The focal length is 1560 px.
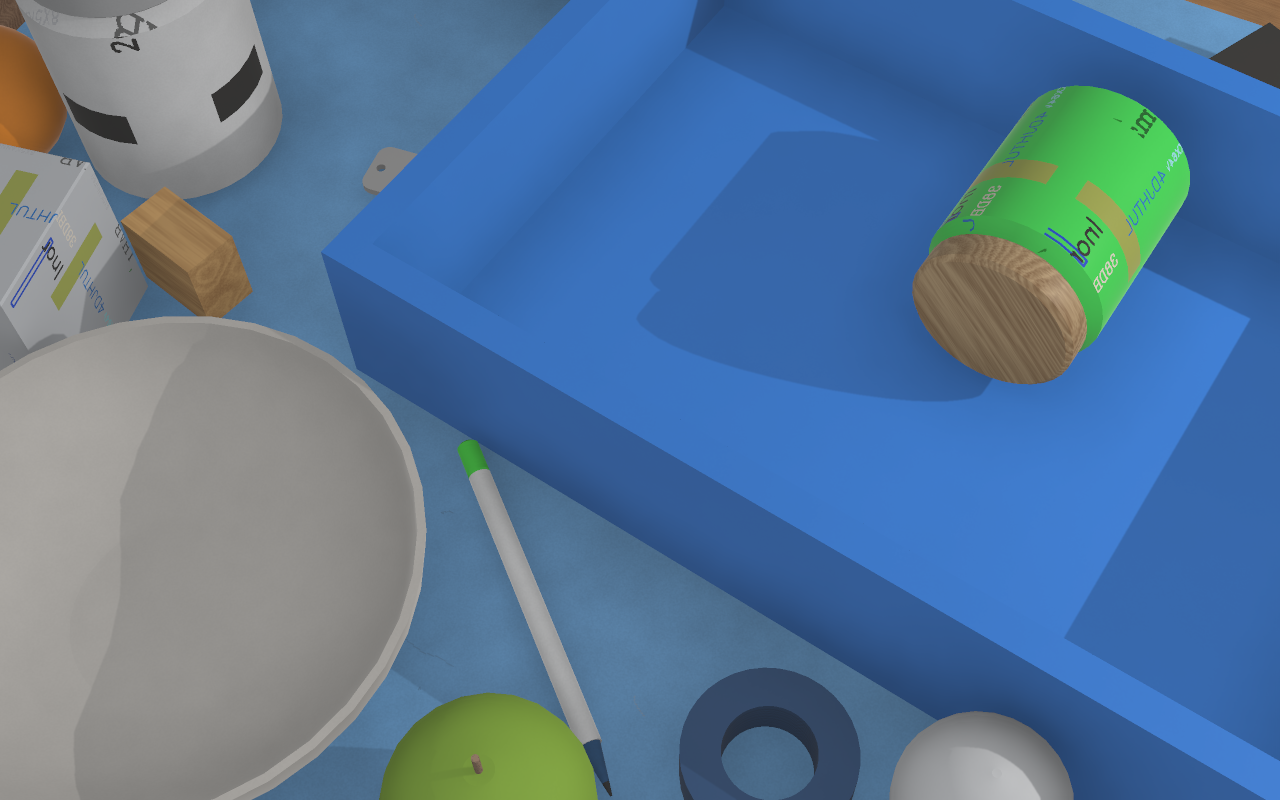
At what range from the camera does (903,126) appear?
67.7cm

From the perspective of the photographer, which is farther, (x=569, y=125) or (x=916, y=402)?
(x=569, y=125)

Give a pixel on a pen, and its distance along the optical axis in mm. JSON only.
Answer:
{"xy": [534, 607], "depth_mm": 552}

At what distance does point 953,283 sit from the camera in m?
0.571

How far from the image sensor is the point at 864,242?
64.3 cm

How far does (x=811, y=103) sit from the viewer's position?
68.5cm

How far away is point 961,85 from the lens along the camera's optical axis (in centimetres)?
66.6

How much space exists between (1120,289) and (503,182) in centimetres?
23.9

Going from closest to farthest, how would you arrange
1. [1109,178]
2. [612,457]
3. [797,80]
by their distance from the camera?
[612,457] < [1109,178] < [797,80]

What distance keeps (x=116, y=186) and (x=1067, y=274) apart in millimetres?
390

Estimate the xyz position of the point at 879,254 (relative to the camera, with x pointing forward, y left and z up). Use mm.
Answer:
(640, -98, 60)

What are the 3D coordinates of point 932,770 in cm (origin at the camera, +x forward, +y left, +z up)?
(47.5, -8.9, -11.2)

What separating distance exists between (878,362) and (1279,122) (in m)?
0.172

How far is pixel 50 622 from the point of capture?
0.556m

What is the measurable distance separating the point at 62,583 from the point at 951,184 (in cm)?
38.6

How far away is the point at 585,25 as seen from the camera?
0.613m

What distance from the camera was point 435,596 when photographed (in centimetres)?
56.4
